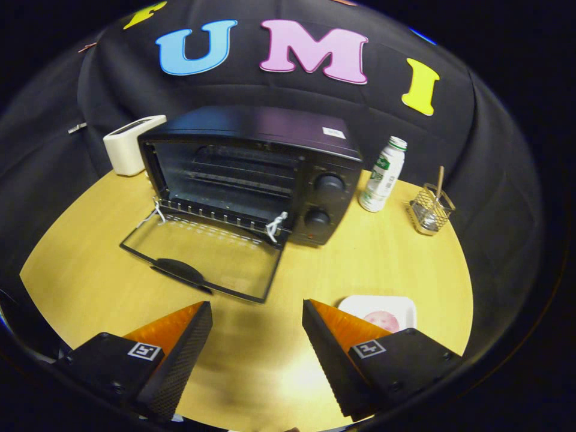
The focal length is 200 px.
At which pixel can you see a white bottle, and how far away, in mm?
(382,175), 391 mm

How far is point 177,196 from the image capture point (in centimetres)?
35.8

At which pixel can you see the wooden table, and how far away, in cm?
(98, 264), 23.8 cm

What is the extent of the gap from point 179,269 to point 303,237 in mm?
204

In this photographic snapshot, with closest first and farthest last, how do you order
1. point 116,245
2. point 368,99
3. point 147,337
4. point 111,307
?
point 147,337, point 111,307, point 116,245, point 368,99

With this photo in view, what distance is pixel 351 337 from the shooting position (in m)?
0.08

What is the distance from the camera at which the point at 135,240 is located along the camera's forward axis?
0.30 meters

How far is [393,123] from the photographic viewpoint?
58.8 centimetres

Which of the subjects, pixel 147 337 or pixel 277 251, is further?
pixel 277 251

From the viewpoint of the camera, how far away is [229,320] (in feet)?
0.76

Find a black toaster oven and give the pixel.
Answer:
(254, 167)

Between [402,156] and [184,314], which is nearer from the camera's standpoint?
[184,314]

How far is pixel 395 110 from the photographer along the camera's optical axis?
0.54m

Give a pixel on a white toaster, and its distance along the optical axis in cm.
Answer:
(129, 146), 37.9 cm

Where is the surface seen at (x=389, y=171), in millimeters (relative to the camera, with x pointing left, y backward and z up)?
(-222, -376, 109)

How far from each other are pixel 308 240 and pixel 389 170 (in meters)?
0.25

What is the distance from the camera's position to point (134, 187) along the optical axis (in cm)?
42.4

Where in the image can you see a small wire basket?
(429, 210)

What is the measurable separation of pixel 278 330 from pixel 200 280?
0.450 ft

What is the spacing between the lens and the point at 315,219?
0.884 ft

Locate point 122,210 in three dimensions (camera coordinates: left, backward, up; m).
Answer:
(0.399, -0.356, 0.022)

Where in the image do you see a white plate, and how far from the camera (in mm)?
(377, 306), 255 mm

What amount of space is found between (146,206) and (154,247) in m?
0.15
